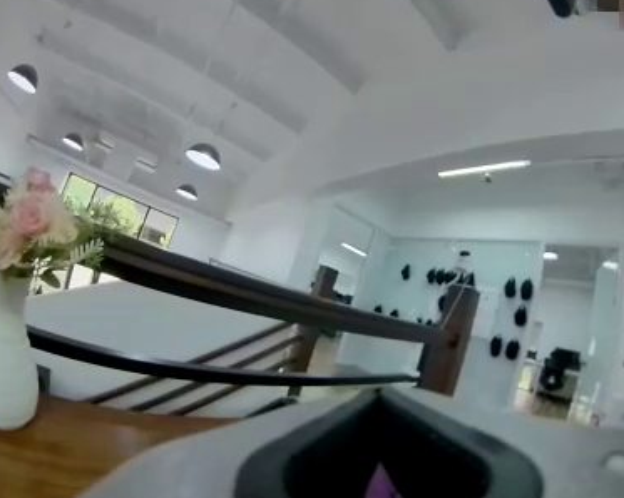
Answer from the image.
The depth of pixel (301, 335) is 7.5 feet.
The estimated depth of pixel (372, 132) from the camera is 8.1 feet.
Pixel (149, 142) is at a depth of 20.4 feet.
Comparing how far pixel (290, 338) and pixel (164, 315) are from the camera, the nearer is pixel (164, 315).
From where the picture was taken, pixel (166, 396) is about 5.4 feet away.
